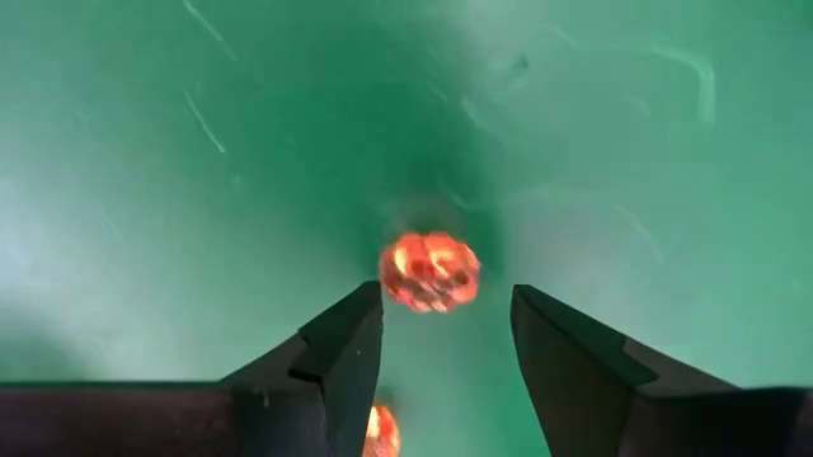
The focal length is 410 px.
Where along the depth axis is the green tabletop @ x=191, y=165, counting from the camera?
(A) 10 cm (B) 5 cm

A

narrower than 1 cm, the orange-red trinket @ x=432, y=269?
(A) Yes (B) No

B

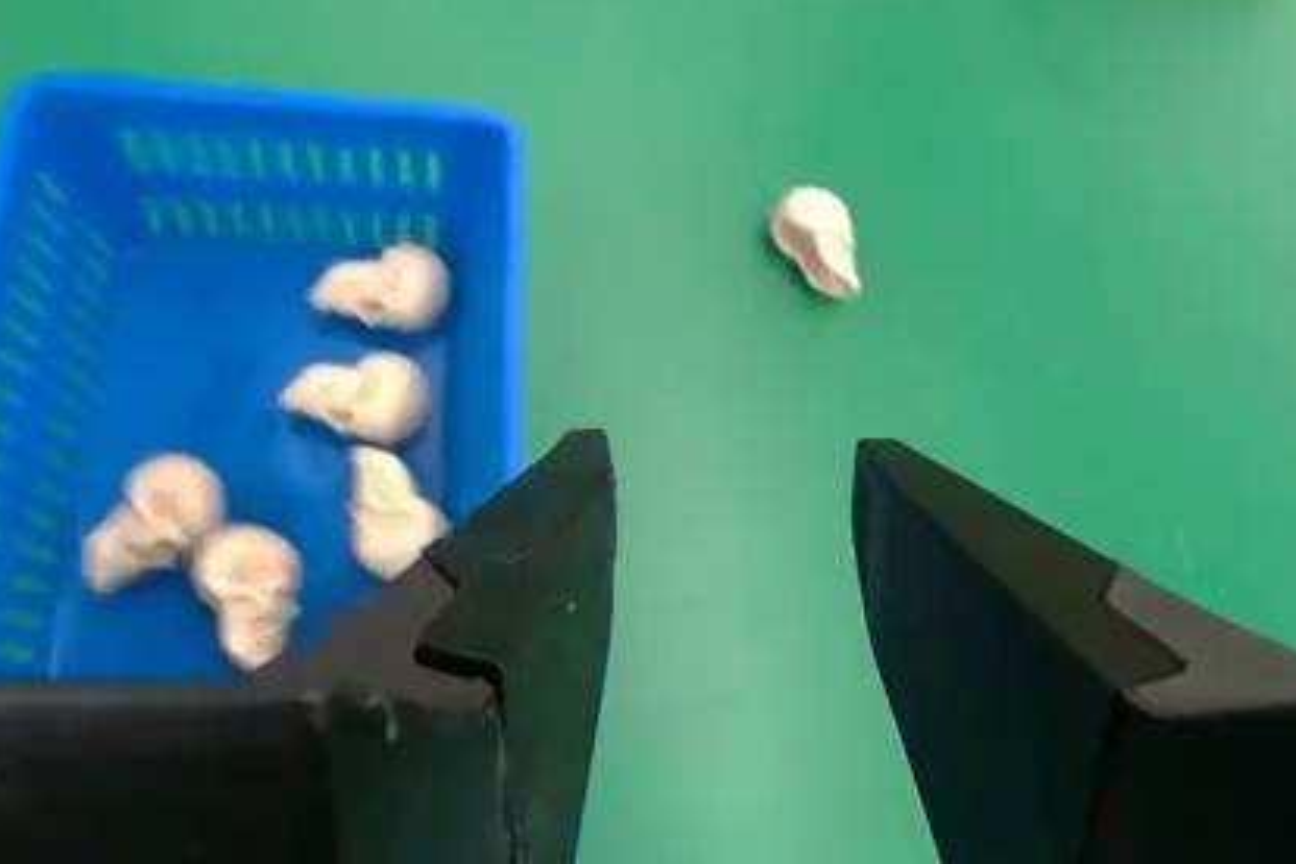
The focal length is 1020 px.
Where along the depth axis is the loose skull @ x=812, y=239, counting from the camera?
(A) 29 cm (B) 56 cm

A

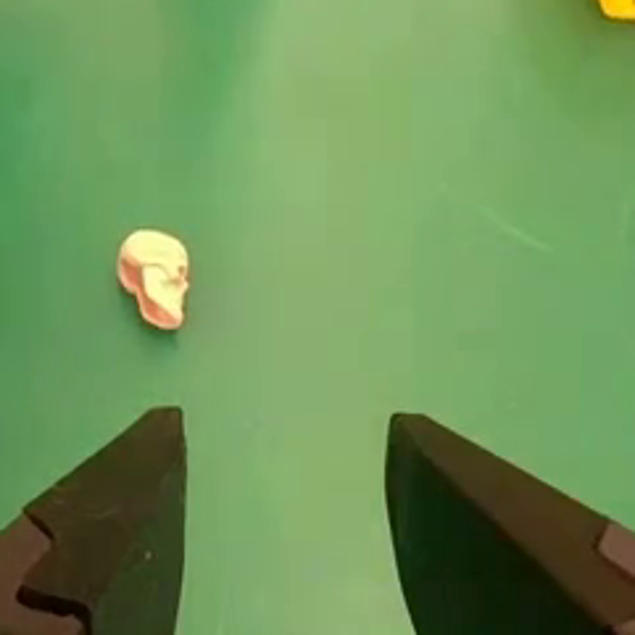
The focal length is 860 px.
Where along the depth axis is the cream skull @ x=156, y=275, counting from the camera?
(A) 27 cm (B) 38 cm (C) 55 cm

A

